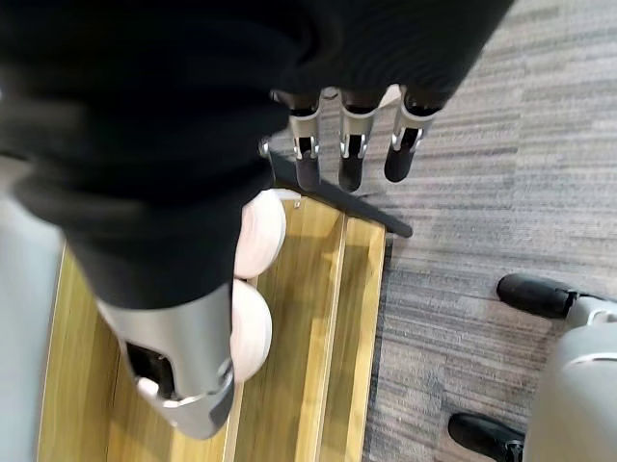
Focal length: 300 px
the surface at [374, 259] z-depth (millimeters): 595
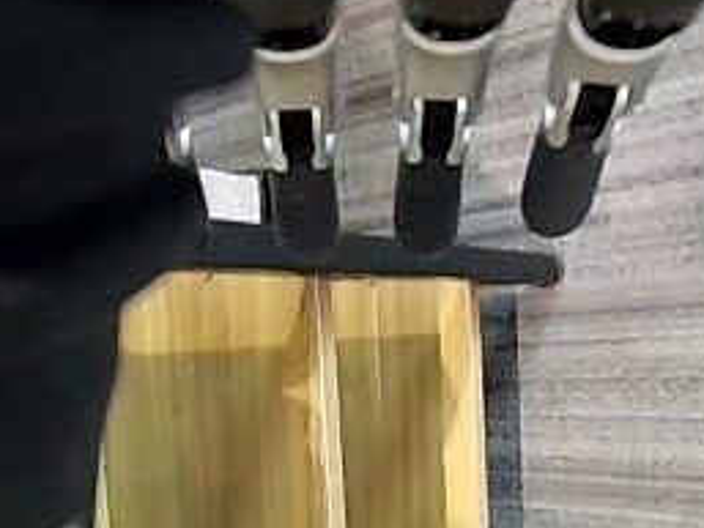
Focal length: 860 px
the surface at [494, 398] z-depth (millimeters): 718
